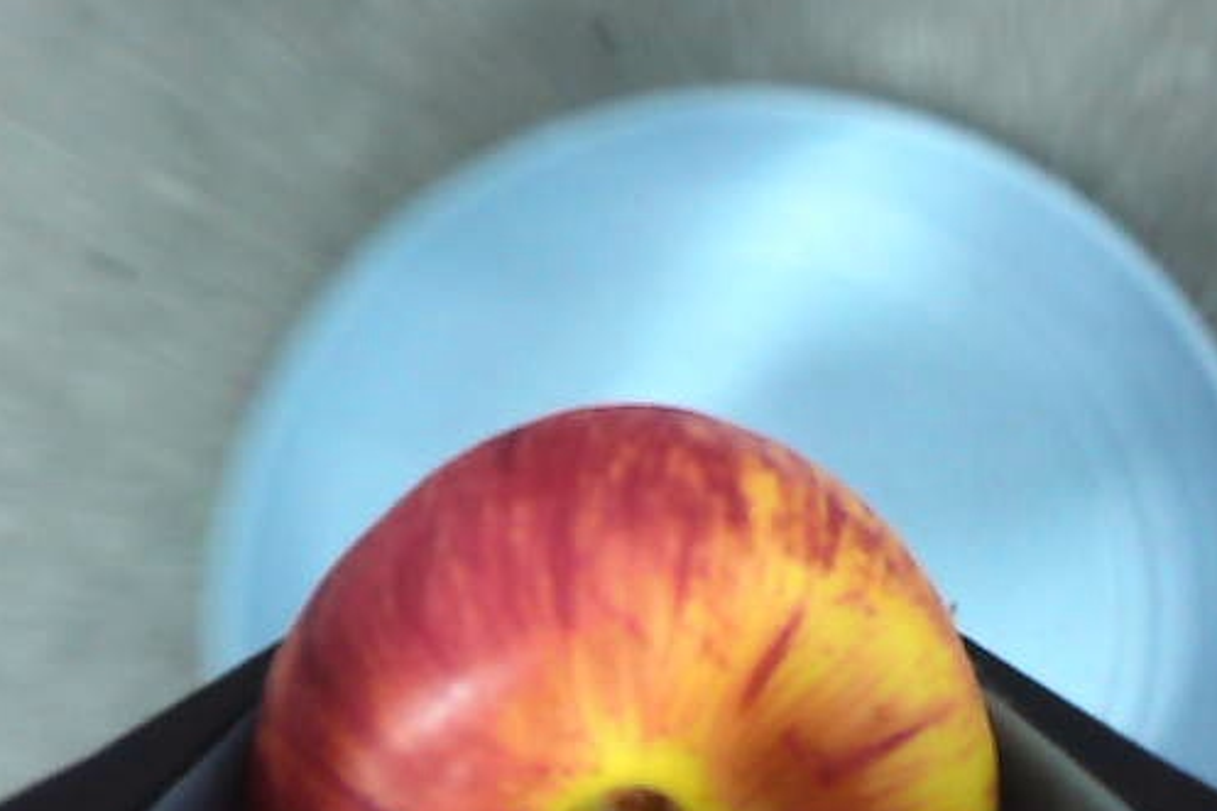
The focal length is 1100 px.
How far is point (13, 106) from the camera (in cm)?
25.7
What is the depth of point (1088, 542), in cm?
22.8
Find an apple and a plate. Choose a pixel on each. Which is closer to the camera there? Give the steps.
Apple: pixel (628, 687), depth ≈ 8.7 cm
Plate: pixel (841, 275), depth ≈ 23.6 cm
Comparison: 8.7 < 23.6
Closer: apple
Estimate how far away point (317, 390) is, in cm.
23.5
